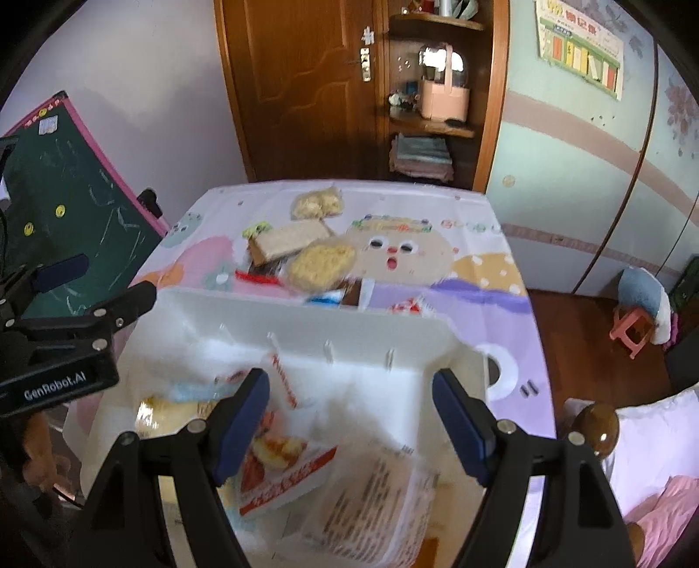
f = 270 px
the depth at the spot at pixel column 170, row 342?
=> 0.249 m
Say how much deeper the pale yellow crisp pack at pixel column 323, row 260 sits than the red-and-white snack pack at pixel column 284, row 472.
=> 0.171 m
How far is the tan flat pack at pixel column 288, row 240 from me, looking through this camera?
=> 0.367 m
